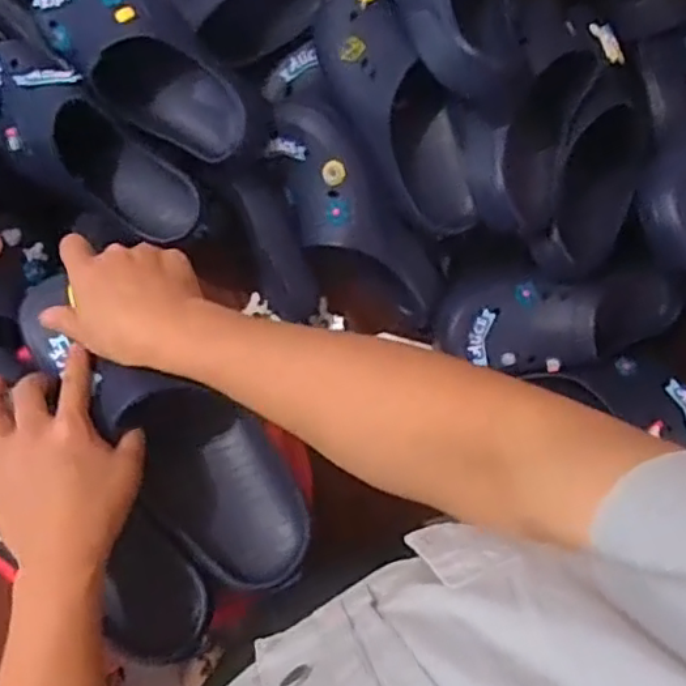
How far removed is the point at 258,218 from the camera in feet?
2.742

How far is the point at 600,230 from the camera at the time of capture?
2.589ft

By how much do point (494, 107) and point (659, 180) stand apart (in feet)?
0.639

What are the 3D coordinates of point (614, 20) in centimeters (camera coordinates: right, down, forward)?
(29.9, -35.5, 84.3)

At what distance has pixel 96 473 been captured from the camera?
0.483 meters

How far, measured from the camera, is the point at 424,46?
2.261ft

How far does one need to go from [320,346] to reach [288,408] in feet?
0.138

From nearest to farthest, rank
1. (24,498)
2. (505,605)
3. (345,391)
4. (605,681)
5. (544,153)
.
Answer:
(605,681)
(505,605)
(345,391)
(24,498)
(544,153)

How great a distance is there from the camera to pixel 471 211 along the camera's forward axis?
2.507ft

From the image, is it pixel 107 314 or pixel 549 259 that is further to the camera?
pixel 549 259

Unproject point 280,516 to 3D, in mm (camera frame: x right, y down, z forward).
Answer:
(-45, 125, 548)

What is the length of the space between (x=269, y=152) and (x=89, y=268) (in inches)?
13.35

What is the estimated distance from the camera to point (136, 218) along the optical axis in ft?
2.619

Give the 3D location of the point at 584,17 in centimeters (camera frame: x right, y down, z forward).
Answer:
(26.0, -34.9, 82.4)

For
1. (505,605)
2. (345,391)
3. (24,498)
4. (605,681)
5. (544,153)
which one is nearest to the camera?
(605,681)

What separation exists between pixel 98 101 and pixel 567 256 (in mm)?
498

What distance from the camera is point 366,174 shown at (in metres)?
0.813

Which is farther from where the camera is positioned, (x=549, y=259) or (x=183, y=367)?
(x=549, y=259)

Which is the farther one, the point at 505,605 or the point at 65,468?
the point at 65,468

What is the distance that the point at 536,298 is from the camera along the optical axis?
81.6 cm

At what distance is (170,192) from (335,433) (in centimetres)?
44.2

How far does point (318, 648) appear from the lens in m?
0.338

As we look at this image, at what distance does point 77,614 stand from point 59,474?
85 millimetres
